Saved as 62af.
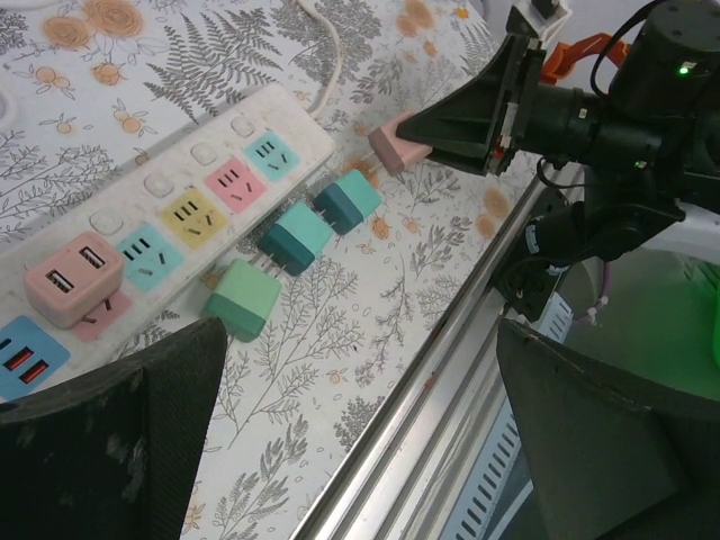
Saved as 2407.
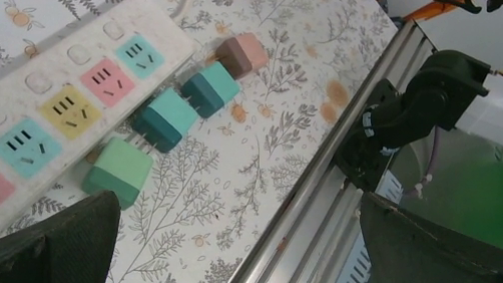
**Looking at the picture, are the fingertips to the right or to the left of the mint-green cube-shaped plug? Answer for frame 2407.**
right

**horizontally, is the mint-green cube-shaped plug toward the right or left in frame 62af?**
left

